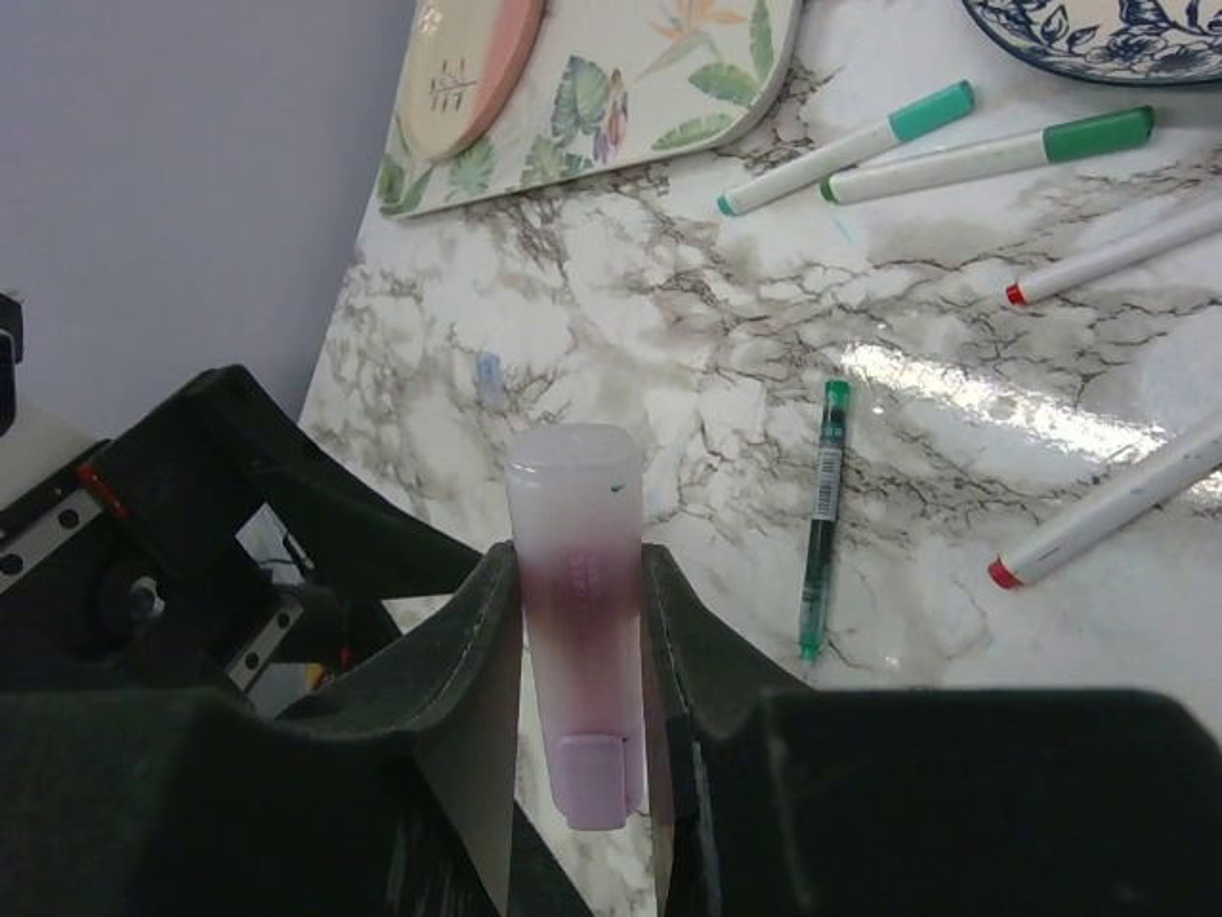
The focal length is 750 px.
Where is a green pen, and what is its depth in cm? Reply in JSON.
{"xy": [821, 549], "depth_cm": 30.5}
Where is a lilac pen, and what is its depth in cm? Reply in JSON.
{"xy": [575, 472], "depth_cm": 12.9}
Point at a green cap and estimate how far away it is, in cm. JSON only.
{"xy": [1127, 128], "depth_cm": 24.5}
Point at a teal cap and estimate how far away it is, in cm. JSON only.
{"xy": [948, 104], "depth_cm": 29.4}
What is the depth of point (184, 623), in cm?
25.1
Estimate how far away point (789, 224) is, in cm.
35.2
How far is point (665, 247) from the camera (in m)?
0.412
